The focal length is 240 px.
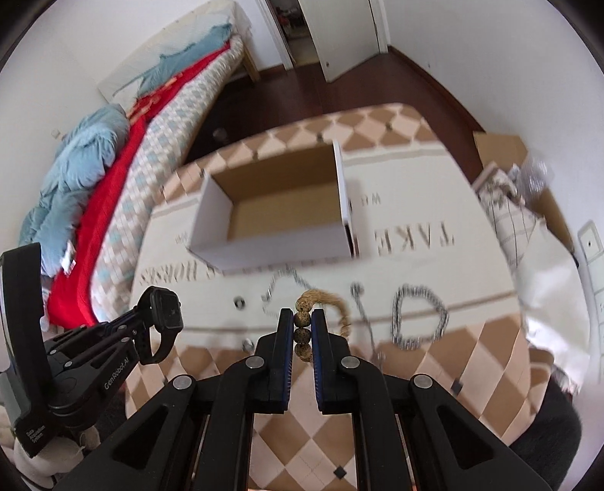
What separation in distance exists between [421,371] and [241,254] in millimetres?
229

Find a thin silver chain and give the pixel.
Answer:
[288, 272]

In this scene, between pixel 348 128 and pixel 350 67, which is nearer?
pixel 348 128

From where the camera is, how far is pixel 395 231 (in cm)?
26.3

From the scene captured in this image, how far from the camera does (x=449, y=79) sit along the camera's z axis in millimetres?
852

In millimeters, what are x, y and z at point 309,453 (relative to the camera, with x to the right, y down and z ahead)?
(8, 215, 174)

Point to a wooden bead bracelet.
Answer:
(303, 328)

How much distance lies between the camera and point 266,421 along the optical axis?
202mm

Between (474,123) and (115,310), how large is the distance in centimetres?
147.0

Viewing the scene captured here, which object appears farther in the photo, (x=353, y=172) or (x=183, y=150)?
(x=183, y=150)

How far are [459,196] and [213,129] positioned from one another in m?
1.651

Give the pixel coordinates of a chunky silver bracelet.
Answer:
(418, 313)

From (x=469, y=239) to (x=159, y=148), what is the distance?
0.784 m

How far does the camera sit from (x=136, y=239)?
454 millimetres

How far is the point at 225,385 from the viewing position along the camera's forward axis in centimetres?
6.0

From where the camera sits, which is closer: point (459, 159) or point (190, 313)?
point (190, 313)

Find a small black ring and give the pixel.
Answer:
[239, 301]

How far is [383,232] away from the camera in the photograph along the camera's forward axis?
267mm

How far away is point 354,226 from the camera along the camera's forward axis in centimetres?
28.1

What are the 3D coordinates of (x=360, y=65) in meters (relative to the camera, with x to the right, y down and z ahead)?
(0.454, -1.415, 1.415)

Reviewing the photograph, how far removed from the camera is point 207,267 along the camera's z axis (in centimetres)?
31.9
